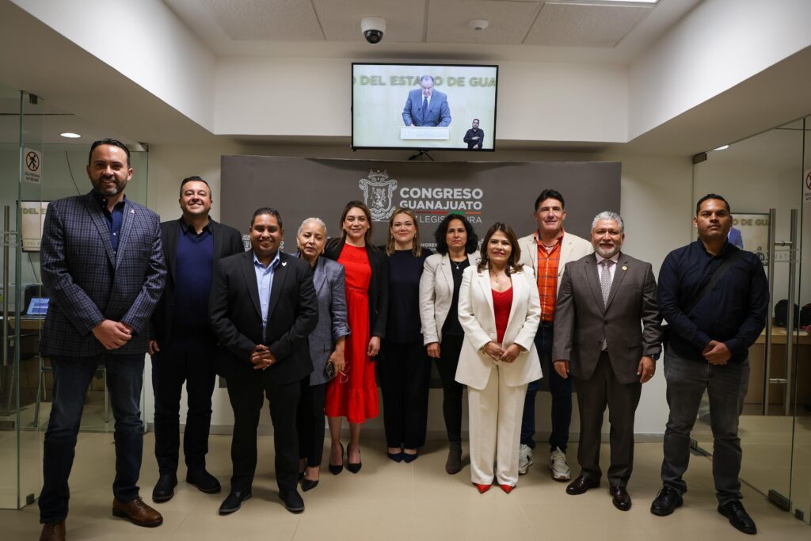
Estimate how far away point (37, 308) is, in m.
3.28
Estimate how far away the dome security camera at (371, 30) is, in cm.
365.0
